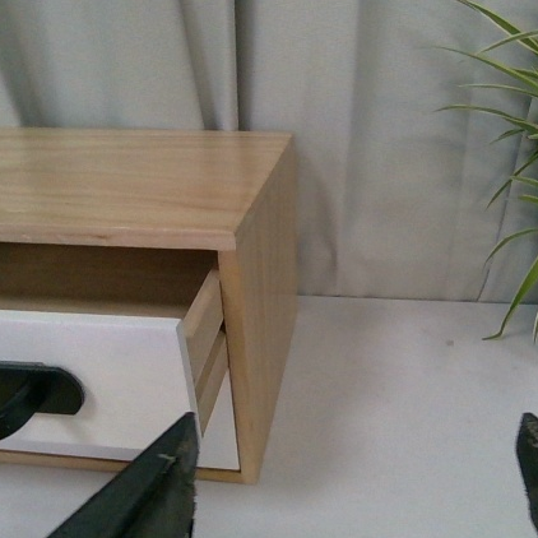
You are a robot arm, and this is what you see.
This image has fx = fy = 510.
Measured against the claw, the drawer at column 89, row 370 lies left.
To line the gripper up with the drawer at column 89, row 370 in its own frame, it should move 11.1 centimetres left and 7.5 centimetres down.
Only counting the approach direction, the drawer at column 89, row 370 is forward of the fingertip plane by 11.8 centimetres.
